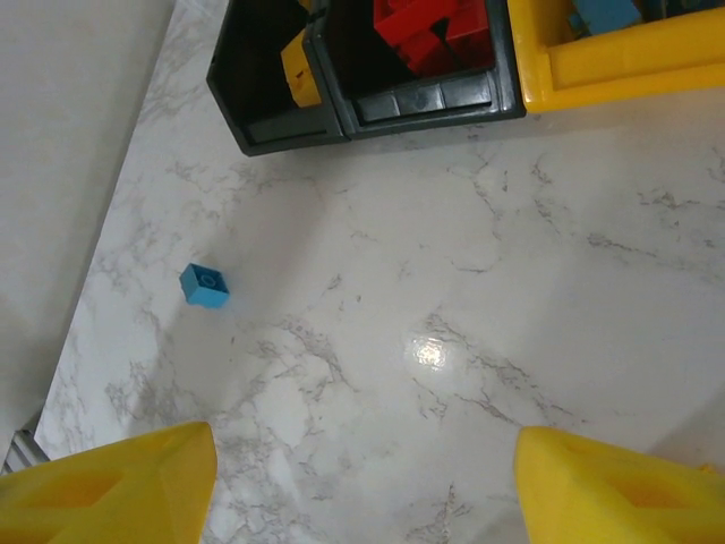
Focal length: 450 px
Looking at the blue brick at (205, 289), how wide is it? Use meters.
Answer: ~0.041 m
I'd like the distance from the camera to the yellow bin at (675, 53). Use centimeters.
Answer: ~17.8 cm
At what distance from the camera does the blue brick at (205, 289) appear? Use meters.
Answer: ~0.375 m
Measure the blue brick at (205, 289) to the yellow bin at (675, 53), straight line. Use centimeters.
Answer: ~34.0 cm
